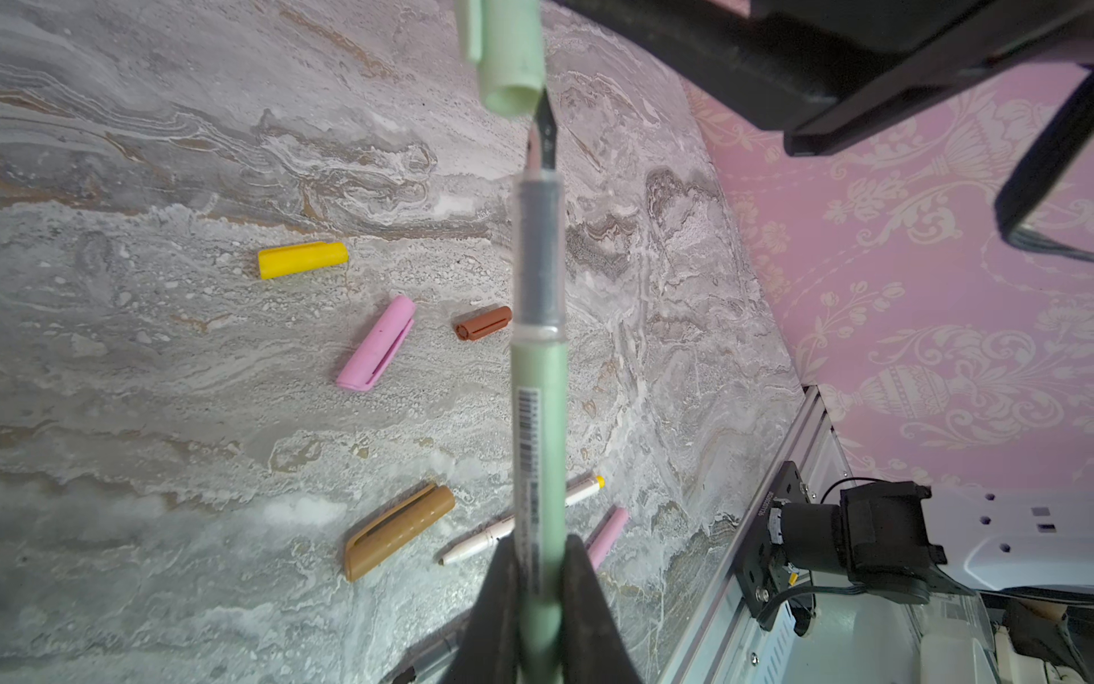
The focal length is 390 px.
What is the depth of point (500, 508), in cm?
24.2
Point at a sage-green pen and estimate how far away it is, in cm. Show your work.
Position in the image: (537, 350)
Edges: (511, 387), (566, 387)
Size in pixels = 566 - 511 = 55 px
Real size ≈ 1.1 cm
Depth = focal length × real size / size in pixels = 390 × 1.1 / 55 = 7.8 cm
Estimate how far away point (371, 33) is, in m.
0.269
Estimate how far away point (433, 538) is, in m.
0.212
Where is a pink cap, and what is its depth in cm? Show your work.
Position in the image: (374, 354)
Edges: (350, 389), (411, 301)
Size in pixels = √((411 - 350)² + (389 - 301)²) = 107 px
Real size ≈ 5.6 cm
Depth = focal length × real size / size in pixels = 390 × 5.6 / 107 = 20.4 cm
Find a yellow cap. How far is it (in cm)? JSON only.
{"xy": [298, 257], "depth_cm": 19.5}
